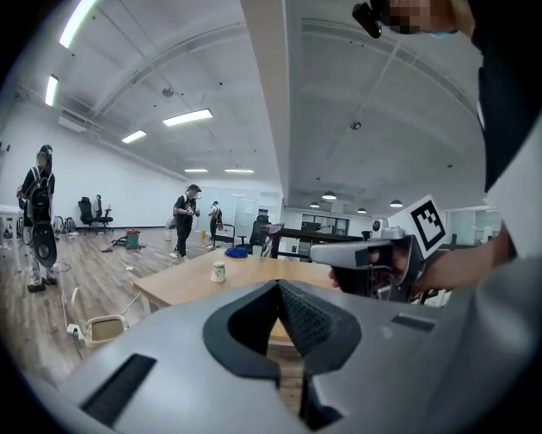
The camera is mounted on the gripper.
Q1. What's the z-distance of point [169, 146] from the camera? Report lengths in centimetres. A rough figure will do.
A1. Looks like 422 centimetres.

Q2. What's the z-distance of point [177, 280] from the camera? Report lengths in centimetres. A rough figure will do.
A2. Looks like 50 centimetres.

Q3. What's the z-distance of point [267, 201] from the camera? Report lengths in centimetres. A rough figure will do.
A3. Looks like 615 centimetres.

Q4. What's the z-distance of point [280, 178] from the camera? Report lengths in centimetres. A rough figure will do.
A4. Looks like 325 centimetres.

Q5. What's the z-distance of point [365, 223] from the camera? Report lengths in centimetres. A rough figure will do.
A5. Looks like 674 centimetres.

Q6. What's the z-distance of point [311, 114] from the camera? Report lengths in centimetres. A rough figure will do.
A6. Looks like 247 centimetres.

